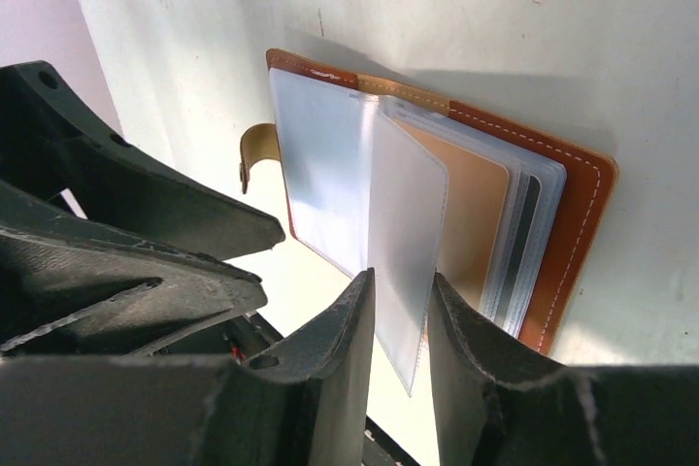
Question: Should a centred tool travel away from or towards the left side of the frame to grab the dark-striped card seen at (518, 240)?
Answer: Away from.

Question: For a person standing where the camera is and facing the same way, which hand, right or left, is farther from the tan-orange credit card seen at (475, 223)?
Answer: Left.

